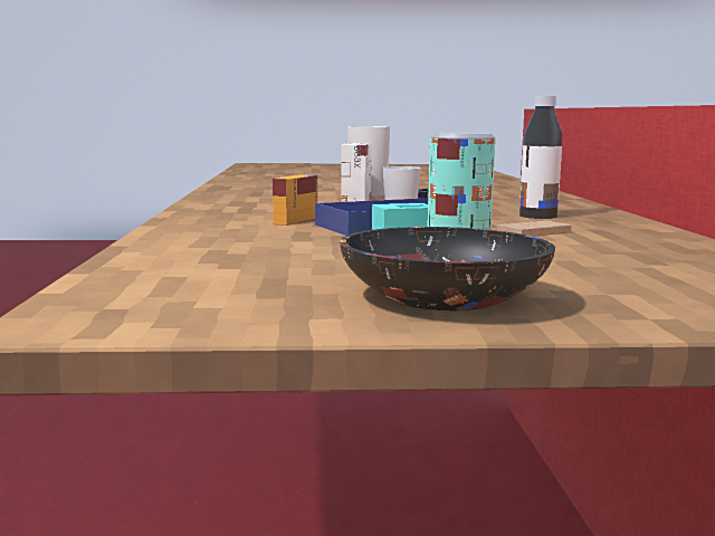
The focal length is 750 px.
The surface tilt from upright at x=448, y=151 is 0°.
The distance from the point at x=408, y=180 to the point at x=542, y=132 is 24.6 cm.
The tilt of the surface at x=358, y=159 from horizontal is 90°.
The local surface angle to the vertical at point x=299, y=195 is 0°.
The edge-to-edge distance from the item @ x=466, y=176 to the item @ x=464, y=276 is 9.3 cm.
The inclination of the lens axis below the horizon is 12°.
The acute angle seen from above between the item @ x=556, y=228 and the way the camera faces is 59°.
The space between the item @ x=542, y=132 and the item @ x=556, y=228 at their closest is 8.8 cm.
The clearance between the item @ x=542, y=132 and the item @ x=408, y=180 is 19.0 cm.
